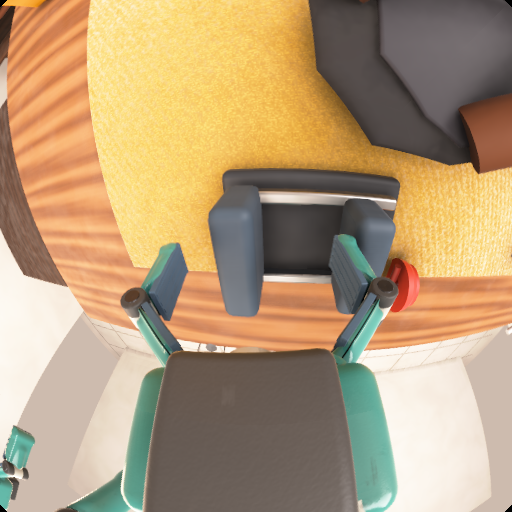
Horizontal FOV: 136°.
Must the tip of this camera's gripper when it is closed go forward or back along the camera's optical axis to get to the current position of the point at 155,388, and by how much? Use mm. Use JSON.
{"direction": "back", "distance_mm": 90}

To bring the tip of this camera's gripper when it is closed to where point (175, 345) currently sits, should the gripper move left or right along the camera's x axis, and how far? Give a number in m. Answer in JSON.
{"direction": "left", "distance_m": 0.032}

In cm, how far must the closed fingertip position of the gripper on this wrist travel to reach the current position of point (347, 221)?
7.1

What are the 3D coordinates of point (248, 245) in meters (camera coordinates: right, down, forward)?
(-0.005, -0.007, 0.137)

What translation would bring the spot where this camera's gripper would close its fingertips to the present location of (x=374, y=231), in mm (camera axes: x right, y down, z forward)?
(73, -13, -16)

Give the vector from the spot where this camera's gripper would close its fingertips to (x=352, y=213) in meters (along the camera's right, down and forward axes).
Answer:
(0.066, -0.027, 0.000)

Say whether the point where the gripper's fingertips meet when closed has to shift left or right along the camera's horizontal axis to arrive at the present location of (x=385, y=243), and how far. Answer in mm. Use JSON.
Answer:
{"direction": "right", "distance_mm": 84}

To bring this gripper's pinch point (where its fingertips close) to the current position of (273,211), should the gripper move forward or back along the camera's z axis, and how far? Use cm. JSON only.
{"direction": "forward", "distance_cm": 4.7}

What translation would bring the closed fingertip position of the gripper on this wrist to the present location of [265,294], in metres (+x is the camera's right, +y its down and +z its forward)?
(0.011, 0.051, 0.134)

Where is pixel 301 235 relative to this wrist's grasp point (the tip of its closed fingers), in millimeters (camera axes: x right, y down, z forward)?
(41, -17, 57)

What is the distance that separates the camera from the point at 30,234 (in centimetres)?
59.4

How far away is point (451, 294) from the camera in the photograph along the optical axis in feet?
0.766

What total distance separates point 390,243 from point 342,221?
0.151 ft

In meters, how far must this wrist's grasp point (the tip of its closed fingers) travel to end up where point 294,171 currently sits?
0.078

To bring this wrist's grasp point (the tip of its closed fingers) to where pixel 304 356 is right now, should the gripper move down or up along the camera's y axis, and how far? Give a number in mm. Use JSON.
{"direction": "down", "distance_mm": 19}

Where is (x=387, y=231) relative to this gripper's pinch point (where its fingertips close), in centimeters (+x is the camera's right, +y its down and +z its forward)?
(8.3, -1.4, -1.8)

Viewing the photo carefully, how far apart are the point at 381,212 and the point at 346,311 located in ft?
0.275

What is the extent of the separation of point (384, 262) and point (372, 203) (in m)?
0.045

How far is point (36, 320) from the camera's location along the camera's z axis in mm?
1011

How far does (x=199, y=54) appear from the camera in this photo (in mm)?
119
